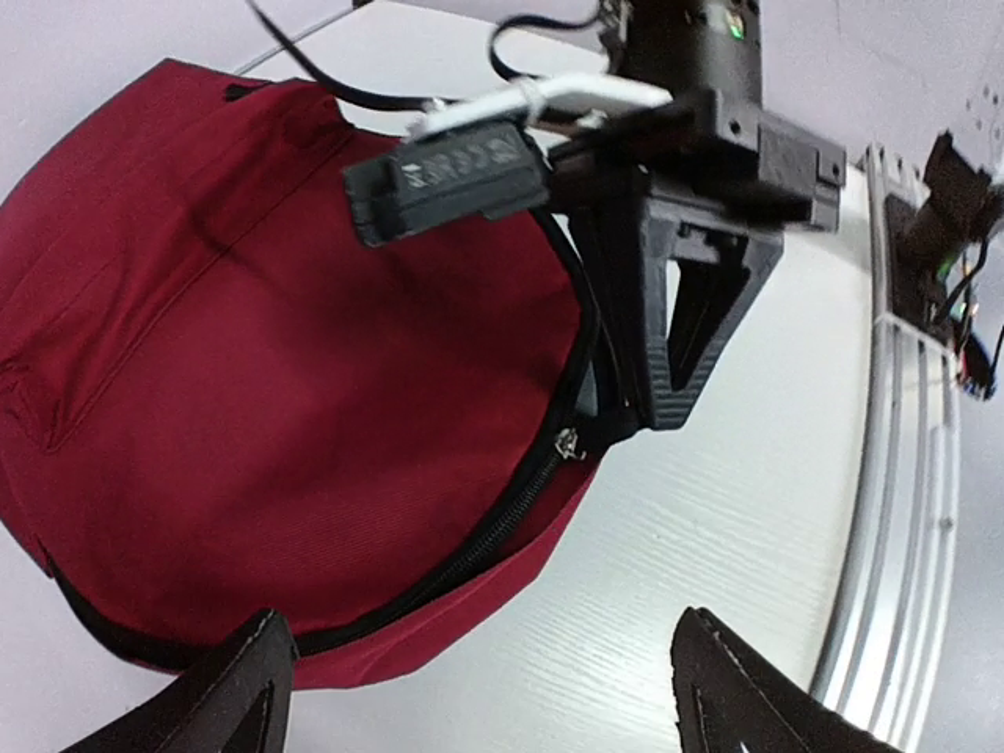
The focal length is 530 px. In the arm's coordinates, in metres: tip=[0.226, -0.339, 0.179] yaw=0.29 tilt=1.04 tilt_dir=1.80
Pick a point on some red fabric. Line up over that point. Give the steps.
Red fabric: at (262, 411)
Going straight down, the gripper lands at: (455, 664)
Error right in the image ≈ -0.085 m
Error up in the image ≈ 0.089 m
Image right, in the arm's axes = (cos(yaw), sin(yaw)) = (cos(0.29), sin(0.29)) = (0.958, 0.286)
Image up, in the arm's axes = (-sin(yaw), cos(yaw)) = (-0.286, 0.958)
Move = error right * image right + error up * image up = -0.085 * (0.958, 0.286) + 0.089 * (-0.286, 0.958) = (-0.107, 0.061) m
Target = tip + move = (0.226, -0.339) + (-0.107, 0.061) = (0.119, -0.278) m
Distance to move = sqrt((-0.107)^2 + 0.061^2) = 0.123 m
Lined up before moving (within 0.02 m)? 0.123 >= 0.02, so no
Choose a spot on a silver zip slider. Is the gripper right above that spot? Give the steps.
Silver zip slider: at (567, 443)
Going straight down, the gripper lands at: (455, 664)
Error right in the image ≈ 0.037 m
Error up in the image ≈ 0.078 m
Image right, in the arm's axes = (cos(yaw), sin(yaw)) = (cos(0.29), sin(0.29)) = (0.958, 0.286)
Image up, in the arm's axes = (-sin(yaw), cos(yaw)) = (-0.286, 0.958)
Move = error right * image right + error up * image up = 0.037 * (0.958, 0.286) + 0.078 * (-0.286, 0.958) = (0.013, 0.085) m
Target = tip + move = (0.226, -0.339) + (0.013, 0.085) = (0.239, -0.254) m
Distance to move = sqrt(0.013^2 + 0.085^2) = 0.086 m
Lined up (within 0.02 m)? 0.086 >= 0.02, so no
